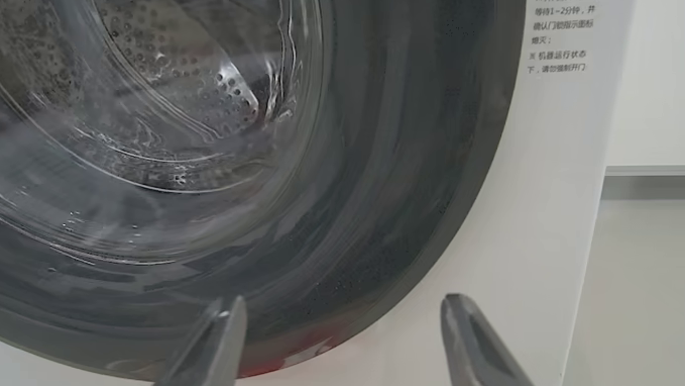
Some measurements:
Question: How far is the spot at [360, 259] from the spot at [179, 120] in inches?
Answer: 6.6 inches

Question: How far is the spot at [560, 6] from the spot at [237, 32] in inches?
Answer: 7.6 inches

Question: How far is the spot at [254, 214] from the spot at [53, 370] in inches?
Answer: 10.8 inches

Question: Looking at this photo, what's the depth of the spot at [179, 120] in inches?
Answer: 14.9 inches

